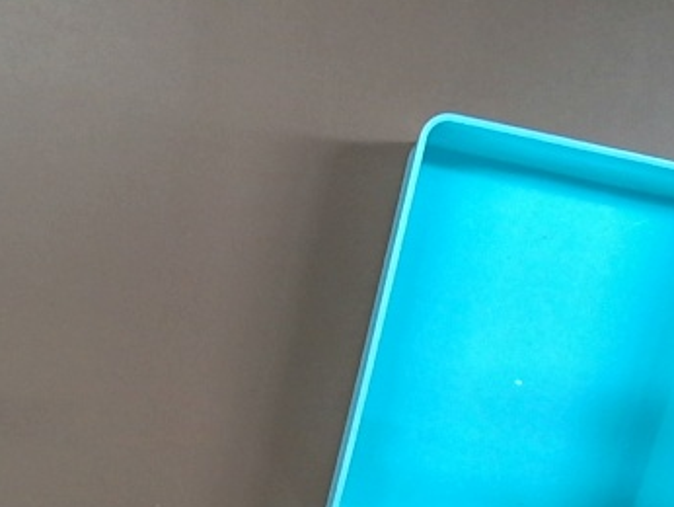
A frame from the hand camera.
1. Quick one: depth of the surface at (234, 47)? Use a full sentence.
The surface at (234, 47) is at a depth of 50.9 cm.
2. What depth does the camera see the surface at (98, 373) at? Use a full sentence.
Along the camera's viewing axis, the surface at (98, 373) is 52.6 cm out.
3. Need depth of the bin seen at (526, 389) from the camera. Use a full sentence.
Along the camera's viewing axis, the bin seen at (526, 389) is 53.5 cm out.
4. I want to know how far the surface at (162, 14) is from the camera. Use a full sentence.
The depth of the surface at (162, 14) is 50.5 cm.
